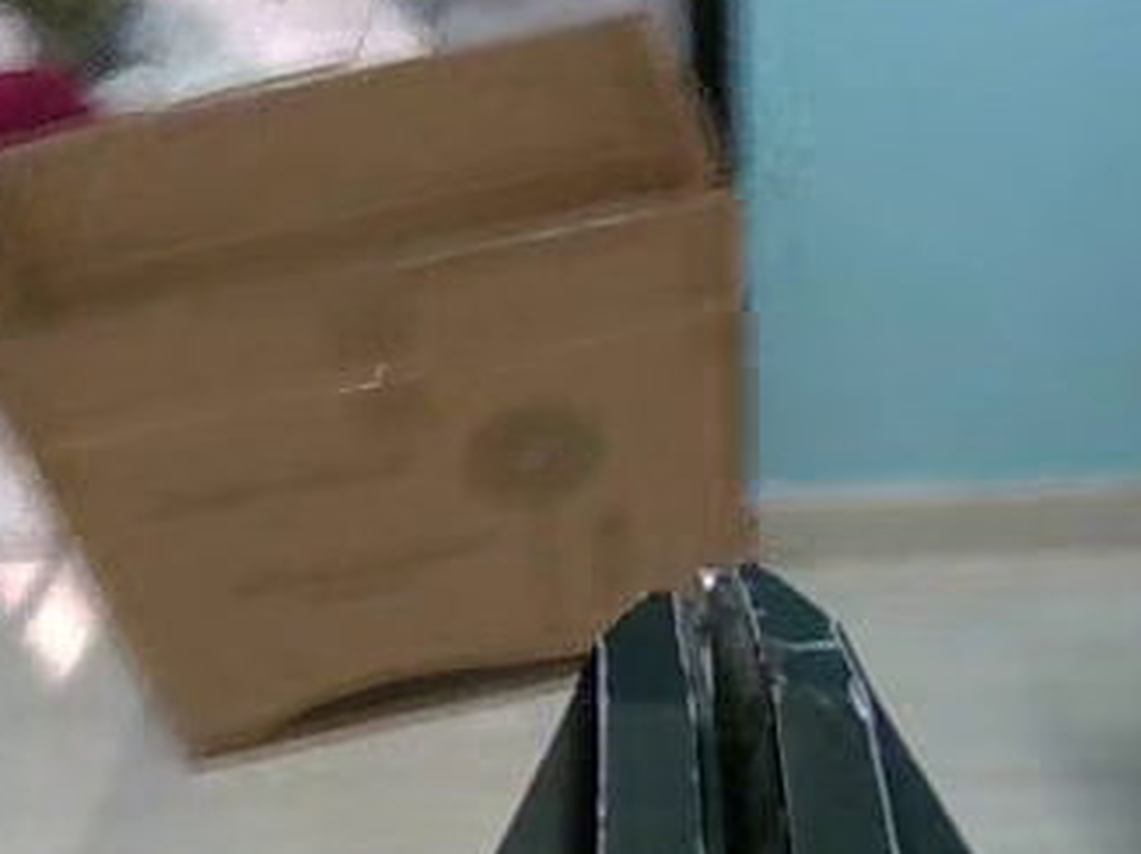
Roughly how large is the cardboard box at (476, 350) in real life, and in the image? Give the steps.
Real span ≈ 40.2 cm
Endpoints: (43, 469), (739, 279)
Apparent span = √((739 - 43)² + (469 - 279)²) = 721 px
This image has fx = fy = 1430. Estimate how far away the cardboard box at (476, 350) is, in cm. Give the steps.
Depth = focal length · real span / apparent span = 1430 · 40.2 / 721 = 79.7 cm
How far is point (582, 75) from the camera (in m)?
0.885
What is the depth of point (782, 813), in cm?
7.7
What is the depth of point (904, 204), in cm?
87.8
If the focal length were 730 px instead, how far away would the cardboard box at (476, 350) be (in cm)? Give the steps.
Depth = focal length · real span / apparent span = 730 · 40.2 / 721 = 40.7 cm
